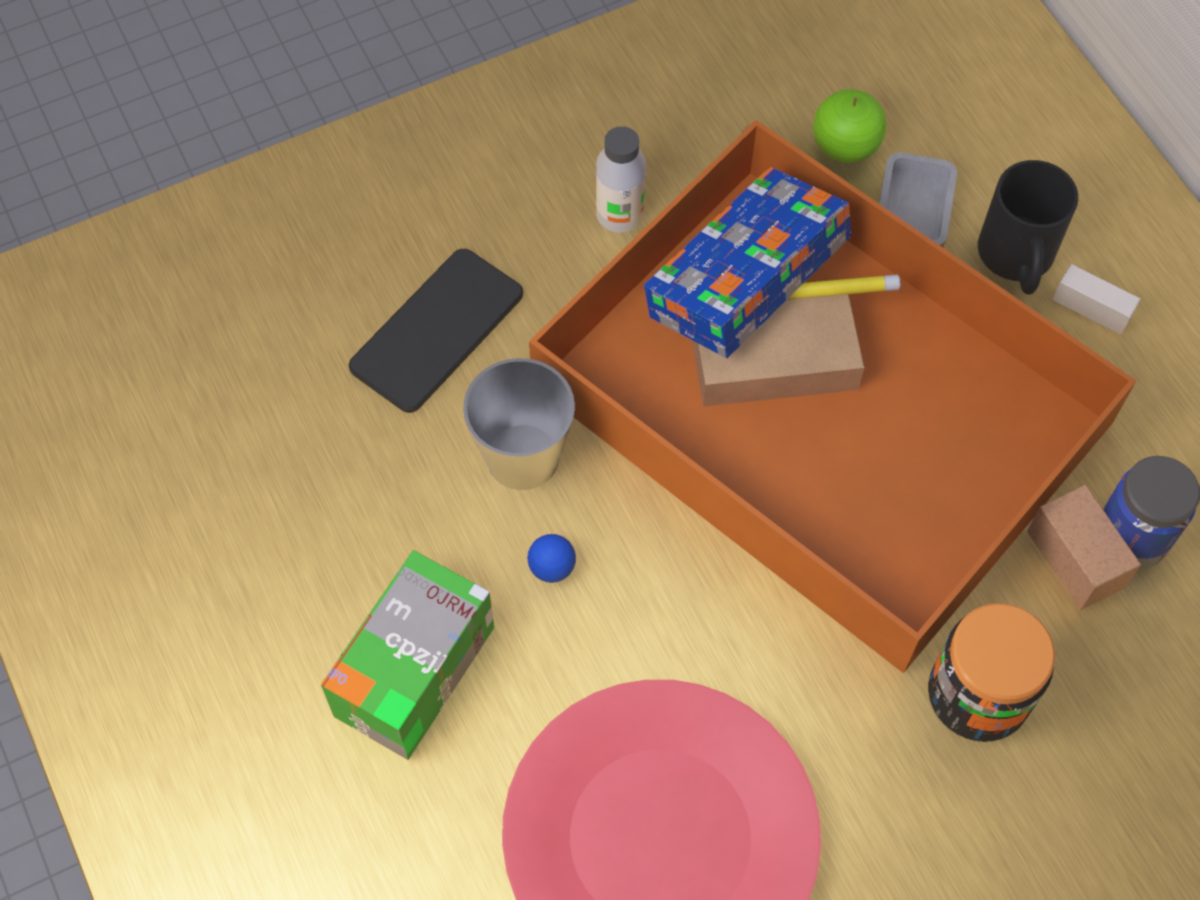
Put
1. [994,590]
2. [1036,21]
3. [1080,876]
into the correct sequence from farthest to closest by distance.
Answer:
[1036,21]
[994,590]
[1080,876]

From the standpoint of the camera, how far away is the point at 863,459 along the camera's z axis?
5.009ft

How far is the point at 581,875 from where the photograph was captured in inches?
53.84

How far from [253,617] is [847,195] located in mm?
621

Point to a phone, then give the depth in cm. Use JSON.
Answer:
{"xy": [435, 330], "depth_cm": 157.6}

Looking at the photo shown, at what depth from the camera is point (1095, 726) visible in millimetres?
1426

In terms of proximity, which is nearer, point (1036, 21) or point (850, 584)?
point (850, 584)

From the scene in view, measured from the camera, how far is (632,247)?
153.6 cm

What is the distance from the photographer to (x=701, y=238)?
1.533 meters

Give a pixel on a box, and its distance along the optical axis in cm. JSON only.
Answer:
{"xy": [787, 355], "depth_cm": 152.5}

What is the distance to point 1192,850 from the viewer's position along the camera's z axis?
1382 millimetres

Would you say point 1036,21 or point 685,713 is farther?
point 1036,21

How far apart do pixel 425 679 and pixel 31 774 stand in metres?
1.189

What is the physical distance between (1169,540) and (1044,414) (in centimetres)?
16.9

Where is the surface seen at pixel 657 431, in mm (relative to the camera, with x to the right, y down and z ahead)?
(49, -16, 1538)

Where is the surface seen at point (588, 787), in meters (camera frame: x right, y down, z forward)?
(-0.009, 0.261, 1.398)

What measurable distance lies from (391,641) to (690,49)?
2.234 ft

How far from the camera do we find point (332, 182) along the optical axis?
5.429 ft

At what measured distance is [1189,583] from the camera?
1481 mm
